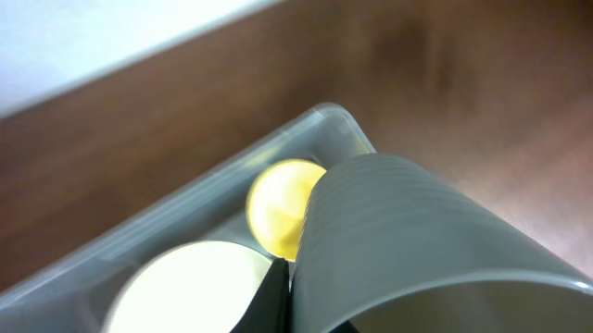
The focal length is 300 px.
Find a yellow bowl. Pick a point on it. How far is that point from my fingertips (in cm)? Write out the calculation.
Where the fingertips would meet: at (294, 273), depth ~ 9.5 cm
Yellow bowl: at (281, 190), depth ~ 40.3 cm
Forward = object depth - fingertip depth = 40.3 - 9.5 = 30.8 cm
Right of the fingertips ~ -2.1 cm
Down from the fingertips ~ -0.3 cm
Straight-line distance = sqrt(forward**2 + right**2 + down**2) = sqrt(30.8**2 + (-2.1)**2 + (-0.3)**2) = 30.9 cm
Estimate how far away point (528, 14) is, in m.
0.584
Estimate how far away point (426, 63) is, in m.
0.521
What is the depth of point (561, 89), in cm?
55.9
